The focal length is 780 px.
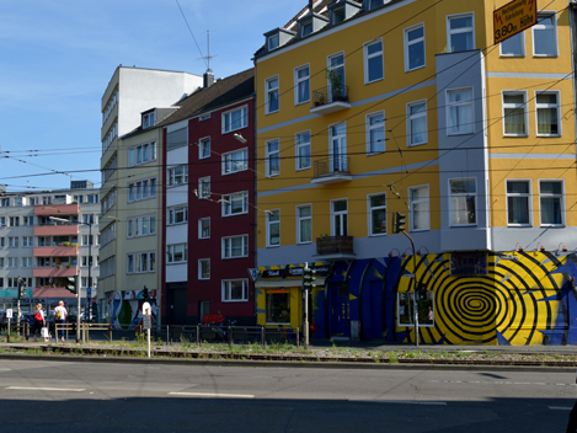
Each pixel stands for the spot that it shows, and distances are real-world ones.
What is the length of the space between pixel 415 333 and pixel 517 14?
13.5 meters

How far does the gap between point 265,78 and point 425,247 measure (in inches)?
599

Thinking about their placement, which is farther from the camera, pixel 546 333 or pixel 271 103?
pixel 271 103

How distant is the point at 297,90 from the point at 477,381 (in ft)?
89.6

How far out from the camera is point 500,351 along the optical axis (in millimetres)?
26493

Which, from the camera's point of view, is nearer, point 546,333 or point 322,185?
point 546,333

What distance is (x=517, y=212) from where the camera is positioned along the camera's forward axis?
32.6m

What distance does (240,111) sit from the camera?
4613cm

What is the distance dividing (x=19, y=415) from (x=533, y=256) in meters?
25.8

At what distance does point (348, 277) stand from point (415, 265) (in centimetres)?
394

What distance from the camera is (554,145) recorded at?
33.2 metres

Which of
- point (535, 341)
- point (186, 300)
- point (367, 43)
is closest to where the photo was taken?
point (535, 341)

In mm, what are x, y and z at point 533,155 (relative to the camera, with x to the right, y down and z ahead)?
(10015, -2483, 33003)

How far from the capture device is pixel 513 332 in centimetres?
3178

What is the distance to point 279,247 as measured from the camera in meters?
41.0

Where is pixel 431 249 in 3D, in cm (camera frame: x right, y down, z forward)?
(600, 139, 3347)

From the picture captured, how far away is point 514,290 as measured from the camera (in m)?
32.0

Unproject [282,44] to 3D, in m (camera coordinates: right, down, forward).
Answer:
(-0.36, -9.29, 42.70)

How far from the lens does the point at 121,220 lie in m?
56.4

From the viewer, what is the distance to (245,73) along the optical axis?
54.2 meters

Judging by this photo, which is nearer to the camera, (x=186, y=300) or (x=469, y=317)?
(x=469, y=317)

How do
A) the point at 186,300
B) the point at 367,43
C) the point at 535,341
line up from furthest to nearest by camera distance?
1. the point at 186,300
2. the point at 367,43
3. the point at 535,341

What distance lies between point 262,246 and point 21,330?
44.3 feet
